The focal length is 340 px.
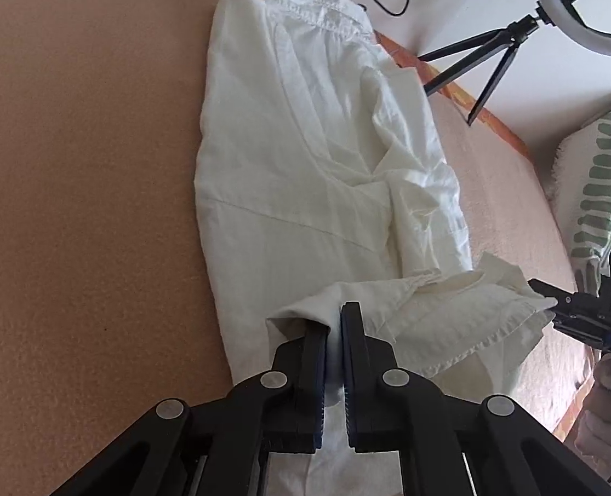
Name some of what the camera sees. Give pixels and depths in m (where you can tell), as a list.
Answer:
- green-striped pillow (607, 168): 0.587 m
- black cable (398, 14)
- white shirt (317, 148): 0.216 m
- small tripod (524, 29): 0.308 m

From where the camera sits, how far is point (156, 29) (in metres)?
0.201

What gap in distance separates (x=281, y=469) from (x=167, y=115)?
20.9cm

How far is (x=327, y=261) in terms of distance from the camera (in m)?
0.186

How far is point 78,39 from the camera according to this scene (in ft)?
0.532

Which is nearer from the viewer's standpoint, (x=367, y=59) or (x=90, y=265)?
(x=90, y=265)

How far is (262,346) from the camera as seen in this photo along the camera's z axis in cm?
15.8

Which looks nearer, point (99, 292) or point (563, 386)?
point (99, 292)

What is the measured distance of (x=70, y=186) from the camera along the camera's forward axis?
0.469 ft

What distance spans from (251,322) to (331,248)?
0.202 ft

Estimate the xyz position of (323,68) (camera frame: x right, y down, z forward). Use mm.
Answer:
(14, -157, 266)

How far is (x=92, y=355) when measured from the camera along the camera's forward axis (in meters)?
0.126

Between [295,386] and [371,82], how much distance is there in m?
0.295

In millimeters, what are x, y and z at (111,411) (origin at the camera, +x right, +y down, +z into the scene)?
(-89, 75, 122)

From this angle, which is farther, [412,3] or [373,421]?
[412,3]

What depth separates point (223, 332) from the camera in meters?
0.155

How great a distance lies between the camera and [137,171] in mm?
166

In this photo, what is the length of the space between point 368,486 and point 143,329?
14.9 centimetres
